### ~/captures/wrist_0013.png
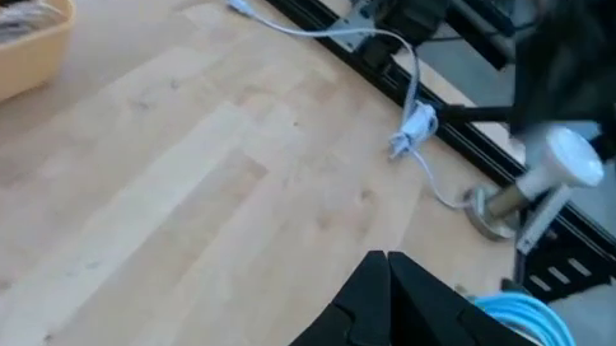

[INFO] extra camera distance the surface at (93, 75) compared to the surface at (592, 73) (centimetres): 21.3
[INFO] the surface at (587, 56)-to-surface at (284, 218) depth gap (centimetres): 21.8
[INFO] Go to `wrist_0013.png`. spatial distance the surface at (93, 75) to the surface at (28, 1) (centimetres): 8.0
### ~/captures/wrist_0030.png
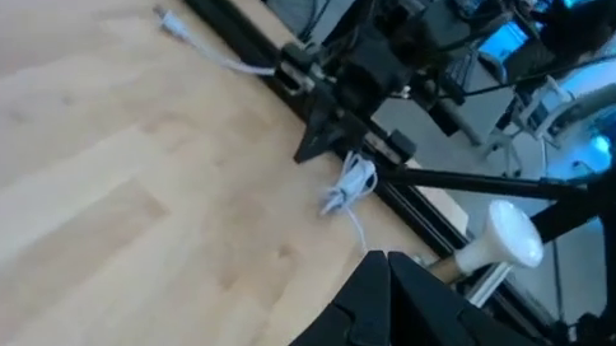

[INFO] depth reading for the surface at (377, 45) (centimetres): 45.7
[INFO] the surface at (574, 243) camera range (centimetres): 357.6
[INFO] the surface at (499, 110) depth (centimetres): 107.3
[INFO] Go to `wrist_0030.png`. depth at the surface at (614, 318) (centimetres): 61.0
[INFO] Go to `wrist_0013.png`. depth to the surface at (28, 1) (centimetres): 40.8
